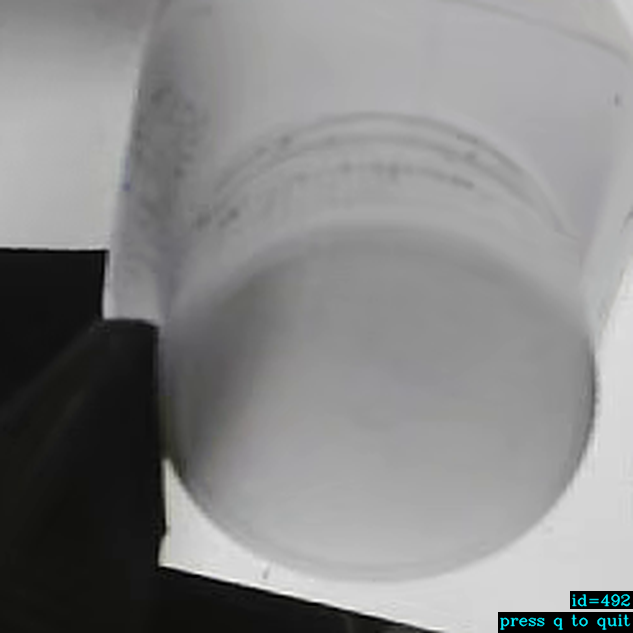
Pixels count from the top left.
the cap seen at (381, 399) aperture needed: 0.04 m
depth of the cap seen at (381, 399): 0.11 m
